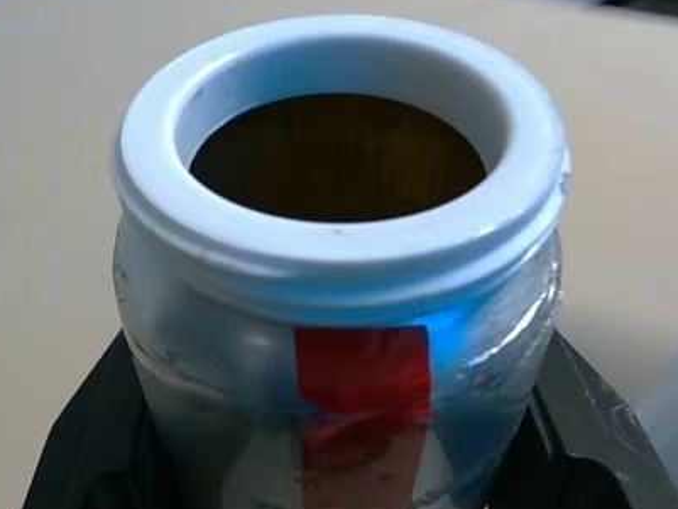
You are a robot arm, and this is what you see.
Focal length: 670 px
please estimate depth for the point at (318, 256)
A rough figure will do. 6 cm
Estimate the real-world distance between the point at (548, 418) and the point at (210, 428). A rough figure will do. 4 cm
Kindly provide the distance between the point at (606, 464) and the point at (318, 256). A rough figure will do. 4 cm
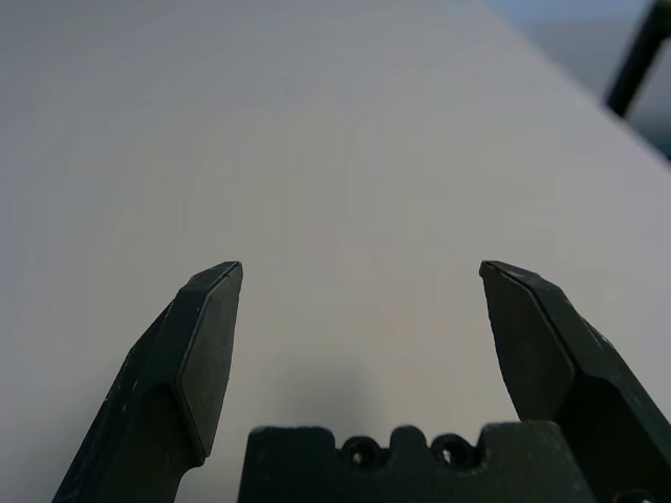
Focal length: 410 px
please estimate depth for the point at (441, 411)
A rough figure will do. 19 cm
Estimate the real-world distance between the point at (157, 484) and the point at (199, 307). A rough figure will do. 4 cm
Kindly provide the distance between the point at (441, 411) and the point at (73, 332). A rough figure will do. 20 cm
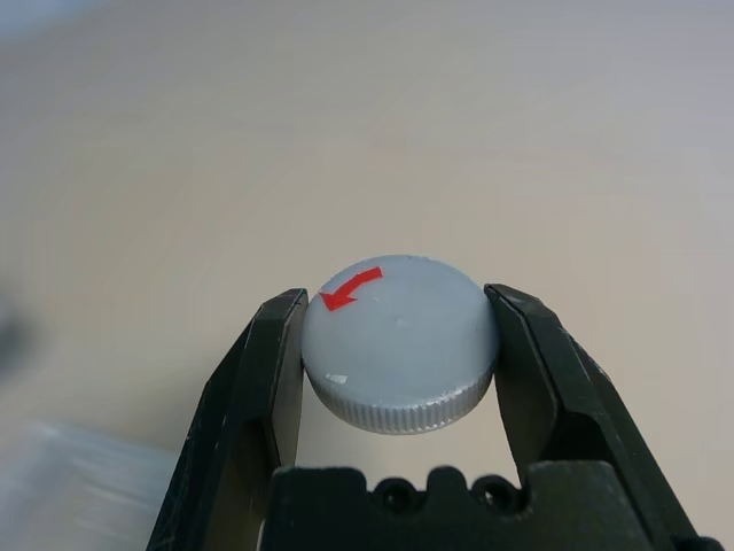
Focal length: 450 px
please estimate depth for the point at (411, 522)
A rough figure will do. 6 cm
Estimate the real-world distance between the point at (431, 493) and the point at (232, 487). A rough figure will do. 3 cm
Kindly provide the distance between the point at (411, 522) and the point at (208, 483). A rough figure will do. 3 cm
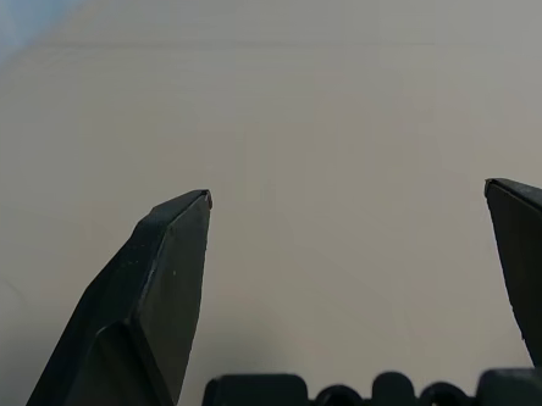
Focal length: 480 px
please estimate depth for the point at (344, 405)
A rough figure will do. 6 cm
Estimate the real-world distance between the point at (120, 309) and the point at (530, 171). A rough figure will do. 24 cm
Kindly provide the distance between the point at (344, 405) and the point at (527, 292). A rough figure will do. 6 cm
